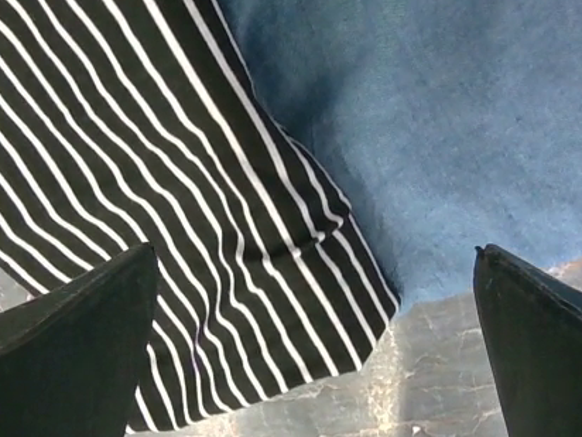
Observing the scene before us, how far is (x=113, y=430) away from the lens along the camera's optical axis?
0.12 m

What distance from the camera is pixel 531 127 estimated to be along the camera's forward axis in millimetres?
186

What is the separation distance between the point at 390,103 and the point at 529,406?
10.9cm

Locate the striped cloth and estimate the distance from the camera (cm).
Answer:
[82, 101], 18.7 cm

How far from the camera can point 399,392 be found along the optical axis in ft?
0.98

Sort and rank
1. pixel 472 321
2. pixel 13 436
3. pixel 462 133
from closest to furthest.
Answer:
pixel 13 436
pixel 462 133
pixel 472 321

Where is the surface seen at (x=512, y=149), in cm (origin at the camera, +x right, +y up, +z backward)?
(7.9, 2.5, -19.2)

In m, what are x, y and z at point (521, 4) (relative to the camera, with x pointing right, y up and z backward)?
(0.073, 0.067, -0.167)

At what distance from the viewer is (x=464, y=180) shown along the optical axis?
198 millimetres

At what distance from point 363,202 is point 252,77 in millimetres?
61

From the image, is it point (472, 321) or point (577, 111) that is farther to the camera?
point (472, 321)

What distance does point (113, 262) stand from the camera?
0.431ft

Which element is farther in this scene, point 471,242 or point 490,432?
point 490,432

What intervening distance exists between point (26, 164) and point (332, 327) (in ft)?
0.42

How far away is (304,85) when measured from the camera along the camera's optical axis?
0.19m

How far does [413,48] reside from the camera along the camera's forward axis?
176mm

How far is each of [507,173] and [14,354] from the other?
6.61 inches

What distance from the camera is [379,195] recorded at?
204 mm
